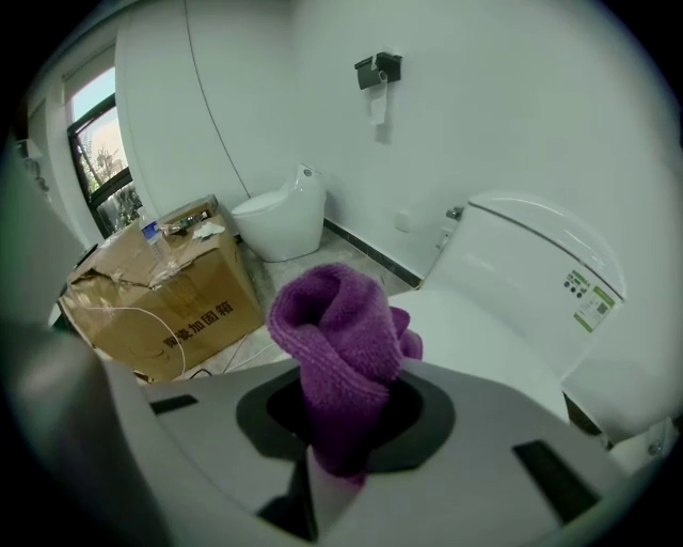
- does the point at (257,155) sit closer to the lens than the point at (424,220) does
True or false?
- False
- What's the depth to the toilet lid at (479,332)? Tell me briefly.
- Its depth is about 225 mm.
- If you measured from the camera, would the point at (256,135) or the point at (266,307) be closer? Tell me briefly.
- Should be the point at (266,307).
